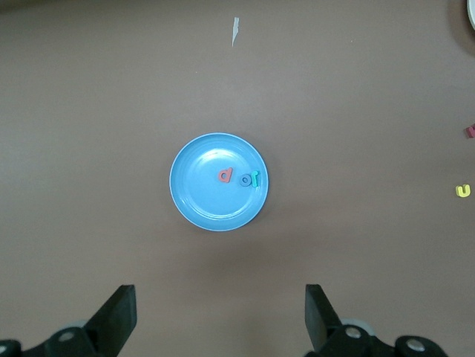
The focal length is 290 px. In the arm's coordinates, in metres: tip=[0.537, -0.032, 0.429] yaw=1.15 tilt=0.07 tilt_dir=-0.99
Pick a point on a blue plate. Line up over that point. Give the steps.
Blue plate: pixel (218, 197)
Spot straight below the gripper: (243, 181)
Offset right in the picture ~ -0.051 m
Offset up in the picture ~ -0.034 m
Picture right, in the arm's axes = (cos(yaw), sin(yaw)) = (cos(1.15), sin(1.15)) = (0.408, 0.913)
Picture up, in the arm's axes = (-sin(yaw), cos(yaw)) = (-0.913, 0.408)
Move = offset right * picture right + offset up * picture up = -0.051 * (0.408, 0.913) + (-0.034) * (-0.913, 0.408) = (0.010, -0.060) m
Goal = tip + move = (0.537, -0.032) + (0.010, -0.060) = (0.547, -0.092) m
Length of the move = sqrt(0.010**2 + (-0.060)**2) = 0.061 m
Lined up before the move (within 0.02 m)? 0.061 >= 0.02, so no
